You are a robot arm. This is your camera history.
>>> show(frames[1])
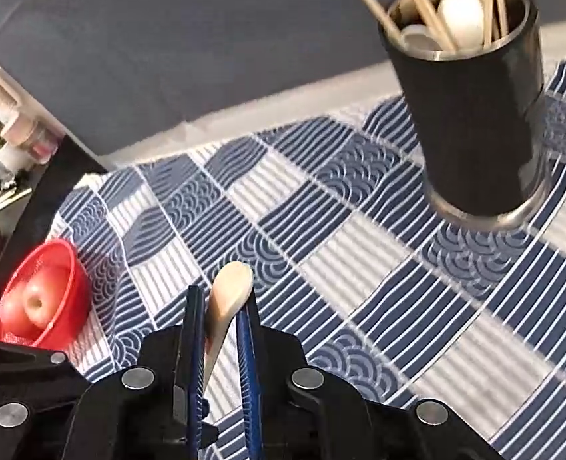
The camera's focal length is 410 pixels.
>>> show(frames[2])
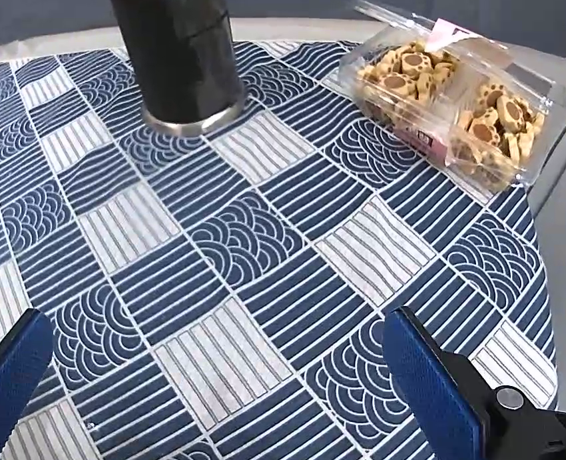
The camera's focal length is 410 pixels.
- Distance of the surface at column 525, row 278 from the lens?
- 30.0 cm
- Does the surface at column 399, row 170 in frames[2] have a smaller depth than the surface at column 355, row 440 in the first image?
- No
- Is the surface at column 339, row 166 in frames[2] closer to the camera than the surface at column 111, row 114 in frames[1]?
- Yes
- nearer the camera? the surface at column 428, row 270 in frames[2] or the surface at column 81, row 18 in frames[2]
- The surface at column 428, row 270 in frames[2]
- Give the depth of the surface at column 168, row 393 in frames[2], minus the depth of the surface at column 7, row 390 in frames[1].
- 12.1 cm
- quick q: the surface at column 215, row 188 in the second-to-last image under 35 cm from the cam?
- No
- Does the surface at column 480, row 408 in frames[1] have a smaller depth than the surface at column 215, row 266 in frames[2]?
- Yes
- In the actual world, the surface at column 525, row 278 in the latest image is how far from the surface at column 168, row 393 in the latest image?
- 29.3 cm
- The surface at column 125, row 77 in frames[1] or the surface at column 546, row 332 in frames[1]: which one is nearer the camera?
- The surface at column 546, row 332 in frames[1]
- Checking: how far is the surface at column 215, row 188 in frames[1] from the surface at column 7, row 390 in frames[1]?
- 37.2 cm
